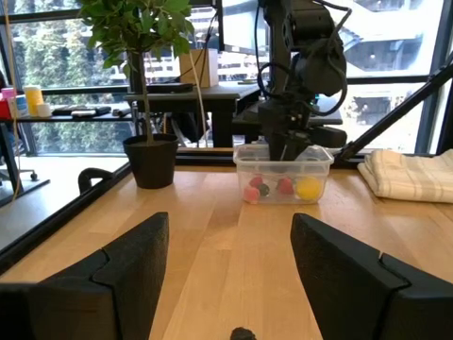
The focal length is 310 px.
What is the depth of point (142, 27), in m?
0.560
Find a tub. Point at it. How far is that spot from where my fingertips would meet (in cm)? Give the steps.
Where the fingertips would meet: pixel (233, 226), depth ≈ 11.0 cm
Tub: pixel (283, 175), depth ≈ 52.6 cm
Ahead = object depth - fingertip depth = 52.6 - 11.0 = 41.6 cm
Right of the fingertips ≈ 12.6 cm
Down from the fingertips ≈ -1.5 cm
Straight-line distance = √(ahead² + right² + down²) = √(41.6² + 12.6² + (-1.5)²) = 43.5 cm
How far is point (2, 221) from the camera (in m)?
2.102
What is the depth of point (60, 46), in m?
3.016
